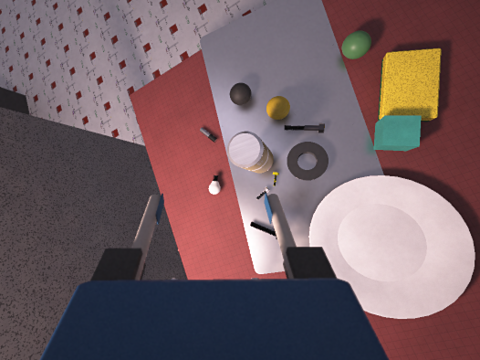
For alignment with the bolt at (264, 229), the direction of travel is right.
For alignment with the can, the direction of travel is right.
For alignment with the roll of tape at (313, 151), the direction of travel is right.
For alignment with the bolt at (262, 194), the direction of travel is right.
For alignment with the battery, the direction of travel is left.
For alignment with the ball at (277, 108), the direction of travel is right.
